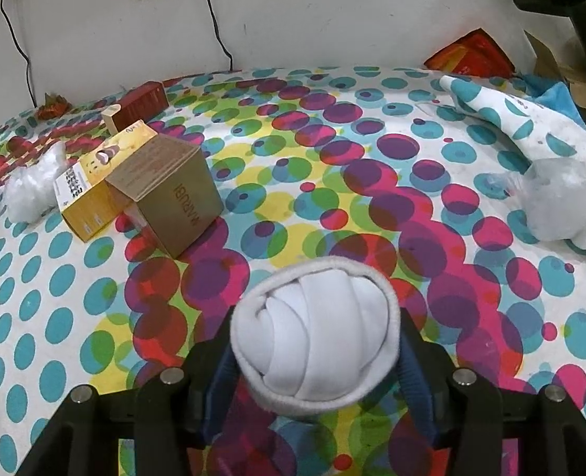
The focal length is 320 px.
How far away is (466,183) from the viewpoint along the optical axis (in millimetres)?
168

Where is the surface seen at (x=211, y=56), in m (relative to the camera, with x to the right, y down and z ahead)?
(-0.094, -0.199, 0.310)

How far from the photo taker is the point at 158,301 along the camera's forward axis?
0.495 ft

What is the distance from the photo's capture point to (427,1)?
220 millimetres

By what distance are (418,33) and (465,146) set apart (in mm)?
149

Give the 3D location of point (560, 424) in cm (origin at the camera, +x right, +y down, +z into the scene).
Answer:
(6.2, 4.5, 4.6)

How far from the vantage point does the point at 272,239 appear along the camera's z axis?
0.165 metres

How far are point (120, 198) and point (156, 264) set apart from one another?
41 millimetres

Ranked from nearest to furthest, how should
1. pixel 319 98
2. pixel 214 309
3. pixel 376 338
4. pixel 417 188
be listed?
pixel 376 338 → pixel 214 309 → pixel 417 188 → pixel 319 98

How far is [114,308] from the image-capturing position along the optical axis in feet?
0.496

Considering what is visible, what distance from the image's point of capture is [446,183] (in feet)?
0.560

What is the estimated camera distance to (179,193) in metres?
0.150

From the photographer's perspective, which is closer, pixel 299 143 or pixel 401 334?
pixel 401 334

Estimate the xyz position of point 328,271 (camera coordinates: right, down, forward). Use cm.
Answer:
(1.1, 1.0, 9.9)

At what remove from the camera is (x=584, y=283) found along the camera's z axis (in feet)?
0.373

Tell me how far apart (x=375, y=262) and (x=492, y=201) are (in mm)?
81

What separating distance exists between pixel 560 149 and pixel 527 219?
5.7cm

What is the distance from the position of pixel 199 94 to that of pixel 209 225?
187 millimetres

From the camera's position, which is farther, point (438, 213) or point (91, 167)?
point (91, 167)

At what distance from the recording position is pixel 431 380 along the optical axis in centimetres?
7.3

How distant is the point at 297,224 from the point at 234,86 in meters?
0.198

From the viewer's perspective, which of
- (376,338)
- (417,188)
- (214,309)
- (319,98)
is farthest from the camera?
(319,98)

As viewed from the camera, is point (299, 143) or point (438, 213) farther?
point (299, 143)
